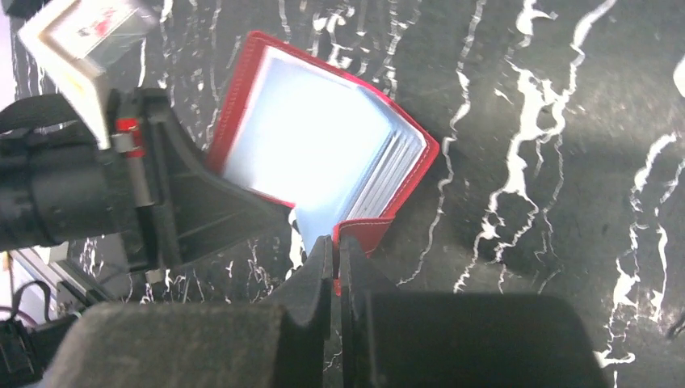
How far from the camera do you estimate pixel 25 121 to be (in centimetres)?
17.9

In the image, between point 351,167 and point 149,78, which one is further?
point 149,78

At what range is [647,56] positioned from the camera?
0.151 meters

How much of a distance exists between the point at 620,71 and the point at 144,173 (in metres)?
0.233

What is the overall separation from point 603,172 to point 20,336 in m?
0.591

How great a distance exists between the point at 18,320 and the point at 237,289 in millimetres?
328

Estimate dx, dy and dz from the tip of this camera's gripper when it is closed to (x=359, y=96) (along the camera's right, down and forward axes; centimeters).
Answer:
(1.7, -7.2, 3.9)

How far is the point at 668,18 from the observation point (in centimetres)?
14.6

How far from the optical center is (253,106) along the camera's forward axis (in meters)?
0.204

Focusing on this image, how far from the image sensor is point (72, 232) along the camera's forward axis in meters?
0.184

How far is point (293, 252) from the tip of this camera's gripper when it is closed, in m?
0.130

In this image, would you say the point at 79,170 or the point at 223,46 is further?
the point at 223,46

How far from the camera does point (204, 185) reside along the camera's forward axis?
20.6 centimetres

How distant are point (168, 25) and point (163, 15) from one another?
1.2 cm

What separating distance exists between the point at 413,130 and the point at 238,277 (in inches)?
8.50

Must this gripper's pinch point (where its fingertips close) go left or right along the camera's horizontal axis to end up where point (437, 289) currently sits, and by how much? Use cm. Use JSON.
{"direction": "right", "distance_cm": 6.6}

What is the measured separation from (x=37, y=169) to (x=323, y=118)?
0.147m

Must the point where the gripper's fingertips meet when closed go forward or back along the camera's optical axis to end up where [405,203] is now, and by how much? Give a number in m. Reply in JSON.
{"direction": "forward", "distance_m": 0.070}

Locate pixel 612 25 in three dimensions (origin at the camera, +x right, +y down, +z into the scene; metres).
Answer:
(0.121, -0.077, 0.155)

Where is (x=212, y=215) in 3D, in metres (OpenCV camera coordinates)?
(-0.082, 0.011, 0.220)

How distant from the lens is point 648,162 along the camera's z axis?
155mm

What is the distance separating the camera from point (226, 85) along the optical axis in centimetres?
28.8

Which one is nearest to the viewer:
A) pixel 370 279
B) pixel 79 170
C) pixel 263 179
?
pixel 370 279

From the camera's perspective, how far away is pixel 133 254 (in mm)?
192

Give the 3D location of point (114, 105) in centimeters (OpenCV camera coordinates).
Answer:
(-11.6, -4.7, 17.6)

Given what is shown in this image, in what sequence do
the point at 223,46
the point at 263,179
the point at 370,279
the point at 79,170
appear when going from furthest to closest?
the point at 223,46, the point at 263,179, the point at 79,170, the point at 370,279
